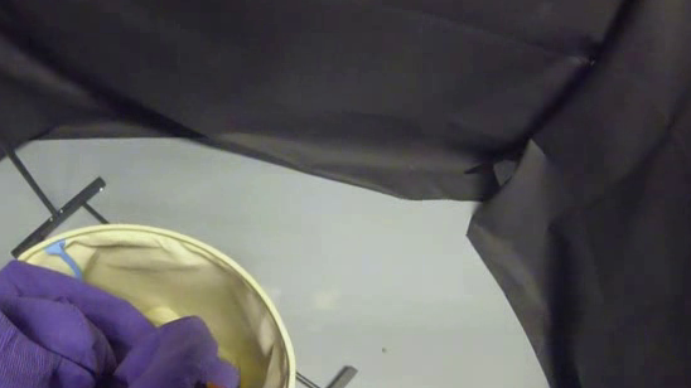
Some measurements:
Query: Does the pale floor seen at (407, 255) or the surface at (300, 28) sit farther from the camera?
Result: The more distant is the pale floor seen at (407, 255).
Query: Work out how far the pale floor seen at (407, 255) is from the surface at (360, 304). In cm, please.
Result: roughly 23.2 cm
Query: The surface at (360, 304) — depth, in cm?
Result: Approximately 104.9 cm.
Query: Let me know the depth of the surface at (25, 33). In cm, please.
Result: The camera is 60.9 cm from the surface at (25, 33).
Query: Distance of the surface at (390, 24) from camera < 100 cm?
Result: Yep.
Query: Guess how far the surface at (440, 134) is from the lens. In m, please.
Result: Estimated at 1.060 m.
